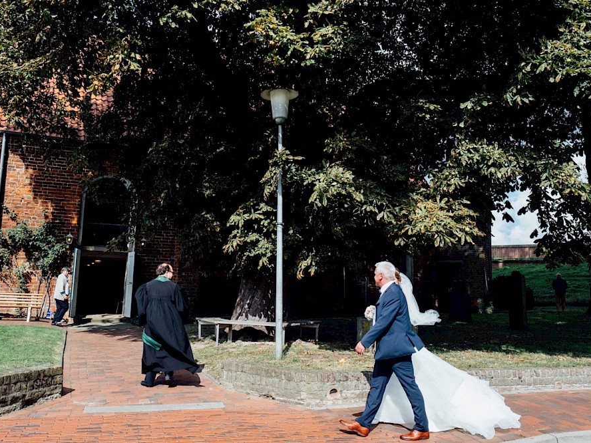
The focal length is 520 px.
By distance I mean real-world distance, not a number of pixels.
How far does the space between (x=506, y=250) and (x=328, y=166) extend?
32.0 m

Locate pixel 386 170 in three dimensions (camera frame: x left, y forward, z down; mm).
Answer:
(-1574, 9078, -883)

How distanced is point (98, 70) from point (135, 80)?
108cm

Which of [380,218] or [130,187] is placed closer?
[380,218]

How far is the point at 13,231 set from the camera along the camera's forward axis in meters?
15.3

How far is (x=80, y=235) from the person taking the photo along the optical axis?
53.4 feet

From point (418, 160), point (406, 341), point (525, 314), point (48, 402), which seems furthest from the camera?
point (525, 314)

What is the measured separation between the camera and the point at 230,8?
8604 millimetres

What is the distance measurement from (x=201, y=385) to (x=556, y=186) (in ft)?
20.3

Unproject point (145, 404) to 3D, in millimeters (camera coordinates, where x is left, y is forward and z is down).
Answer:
(1791, 6237, 2188)

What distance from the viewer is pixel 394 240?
8.97m

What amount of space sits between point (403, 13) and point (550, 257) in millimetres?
5793

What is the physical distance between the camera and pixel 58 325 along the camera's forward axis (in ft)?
47.0

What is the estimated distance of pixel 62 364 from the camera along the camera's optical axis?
338 inches

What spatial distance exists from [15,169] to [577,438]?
15950mm

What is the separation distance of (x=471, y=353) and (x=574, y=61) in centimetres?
548

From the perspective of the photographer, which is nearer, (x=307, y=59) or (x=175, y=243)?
(x=307, y=59)

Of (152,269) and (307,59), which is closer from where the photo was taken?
(307,59)

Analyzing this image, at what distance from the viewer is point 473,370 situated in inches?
283

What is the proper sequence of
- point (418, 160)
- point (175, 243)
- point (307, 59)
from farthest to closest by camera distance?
point (175, 243) > point (418, 160) > point (307, 59)

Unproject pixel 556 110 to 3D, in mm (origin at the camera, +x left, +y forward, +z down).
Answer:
(-5328, 10730, -2267)

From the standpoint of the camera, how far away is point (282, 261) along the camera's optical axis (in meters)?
8.91

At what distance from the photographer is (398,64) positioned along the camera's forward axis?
10988 mm
